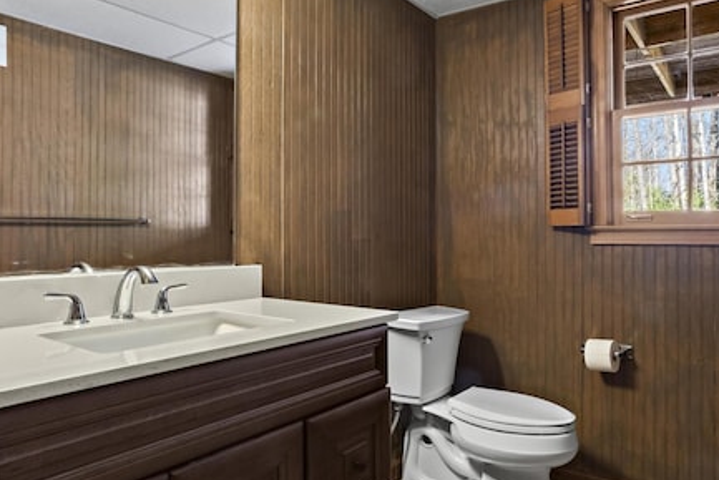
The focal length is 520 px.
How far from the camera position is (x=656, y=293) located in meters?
2.07

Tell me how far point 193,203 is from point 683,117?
1.93m

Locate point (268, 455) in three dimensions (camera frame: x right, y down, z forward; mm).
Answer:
(-183, 444, 1107)

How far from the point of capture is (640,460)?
2.12 meters

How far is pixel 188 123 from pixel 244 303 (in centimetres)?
59

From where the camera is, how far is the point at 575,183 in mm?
2226

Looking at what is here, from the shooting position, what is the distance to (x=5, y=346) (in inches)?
43.0

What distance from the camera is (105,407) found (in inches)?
35.0

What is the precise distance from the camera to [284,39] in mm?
1967

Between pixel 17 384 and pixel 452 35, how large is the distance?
245cm

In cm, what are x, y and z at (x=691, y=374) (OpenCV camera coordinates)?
(134, 55, 199)

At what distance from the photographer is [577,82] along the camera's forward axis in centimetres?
222

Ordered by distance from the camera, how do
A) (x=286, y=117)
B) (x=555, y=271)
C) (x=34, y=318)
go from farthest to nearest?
1. (x=555, y=271)
2. (x=286, y=117)
3. (x=34, y=318)

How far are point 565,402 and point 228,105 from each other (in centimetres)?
189

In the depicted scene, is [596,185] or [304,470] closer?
[304,470]

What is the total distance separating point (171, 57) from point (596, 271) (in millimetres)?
1855

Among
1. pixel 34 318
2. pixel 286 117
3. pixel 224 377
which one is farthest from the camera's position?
pixel 286 117

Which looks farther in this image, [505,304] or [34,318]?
[505,304]

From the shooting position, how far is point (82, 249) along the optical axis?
1.45 metres

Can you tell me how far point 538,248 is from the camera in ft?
7.87

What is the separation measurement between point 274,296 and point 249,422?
2.86 feet

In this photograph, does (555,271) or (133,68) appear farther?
(555,271)

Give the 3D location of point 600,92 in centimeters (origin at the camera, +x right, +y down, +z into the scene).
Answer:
(107, -65, 221)
